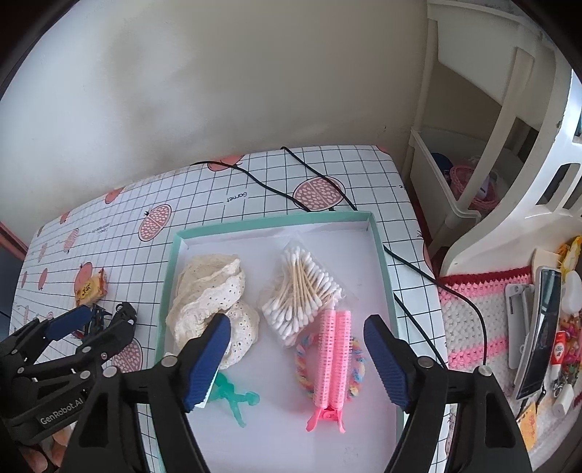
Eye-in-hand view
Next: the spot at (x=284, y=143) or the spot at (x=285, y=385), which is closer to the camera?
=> the spot at (x=285, y=385)
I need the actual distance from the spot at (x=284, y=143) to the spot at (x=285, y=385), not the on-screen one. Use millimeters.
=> about 415 mm
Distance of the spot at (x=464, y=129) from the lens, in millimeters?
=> about 297 mm
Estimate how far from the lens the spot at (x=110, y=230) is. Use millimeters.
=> about 319 mm
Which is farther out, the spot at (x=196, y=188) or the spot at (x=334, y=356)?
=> the spot at (x=196, y=188)
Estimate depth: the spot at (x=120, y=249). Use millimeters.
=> about 292 mm
